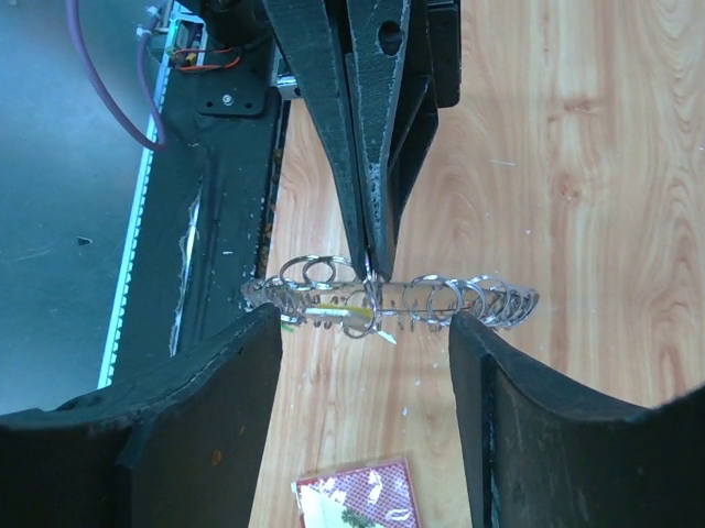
**Figure out whether the spot at pixel [130, 97] or the spot at pixel [627, 128] is nearer the camera.**
spot at pixel [627, 128]

**Camera distance of the spot at pixel [483, 246] (inches)? Number only.**
16.7

**Is the spot at pixel [521, 24] more in the foreground than the spot at pixel [159, 431]? (yes/no)**
no

**Guess how far the spot at pixel [98, 278] is from the lens. Use inches. Number only.**
18.1

**Estimate the distance between the camera and the spot at pixel [570, 59]. Use inches. Number only.**
17.9

